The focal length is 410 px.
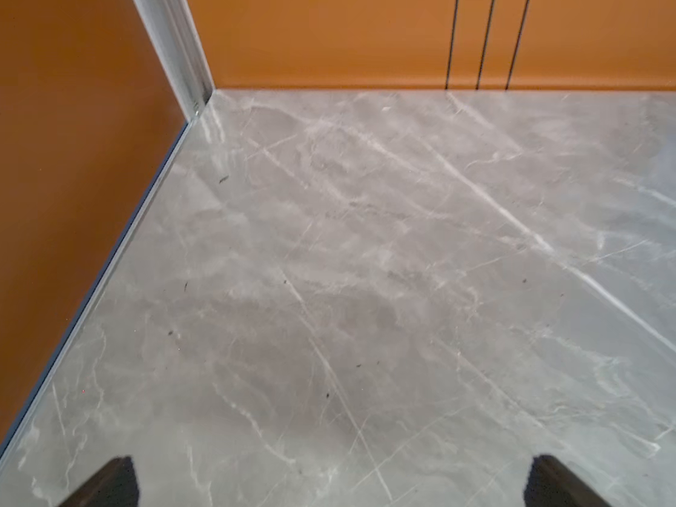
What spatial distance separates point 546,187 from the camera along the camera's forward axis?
388 millimetres

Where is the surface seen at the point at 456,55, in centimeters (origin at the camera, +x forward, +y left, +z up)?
(48.9, -14.2, 22.3)

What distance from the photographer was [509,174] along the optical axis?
1.324 ft

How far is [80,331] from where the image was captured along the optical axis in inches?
13.74

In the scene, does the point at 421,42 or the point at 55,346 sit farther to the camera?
the point at 421,42

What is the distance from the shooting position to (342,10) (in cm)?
46.9

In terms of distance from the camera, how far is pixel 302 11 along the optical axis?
0.477 metres

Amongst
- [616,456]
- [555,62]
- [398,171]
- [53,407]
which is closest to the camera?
[616,456]

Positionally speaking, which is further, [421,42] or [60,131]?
[421,42]

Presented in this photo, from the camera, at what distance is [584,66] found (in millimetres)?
477

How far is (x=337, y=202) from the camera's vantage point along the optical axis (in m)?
0.406

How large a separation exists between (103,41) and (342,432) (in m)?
0.403

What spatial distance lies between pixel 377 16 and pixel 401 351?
1.190 ft

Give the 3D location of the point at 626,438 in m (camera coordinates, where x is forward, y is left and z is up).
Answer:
(0.263, -0.184, -0.110)

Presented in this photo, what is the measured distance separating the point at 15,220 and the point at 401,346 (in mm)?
309

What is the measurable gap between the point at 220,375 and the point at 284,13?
0.394 metres

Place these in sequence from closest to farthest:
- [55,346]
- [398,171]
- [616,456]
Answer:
[616,456] < [55,346] < [398,171]

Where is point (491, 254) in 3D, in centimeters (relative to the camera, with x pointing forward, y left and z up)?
(35.3, -13.2, 0.0)

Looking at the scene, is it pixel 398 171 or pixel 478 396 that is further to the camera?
pixel 398 171

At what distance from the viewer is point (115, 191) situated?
1.345 feet

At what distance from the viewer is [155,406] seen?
12.01 inches

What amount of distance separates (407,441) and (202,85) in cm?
49.2

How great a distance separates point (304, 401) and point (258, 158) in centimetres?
26.2
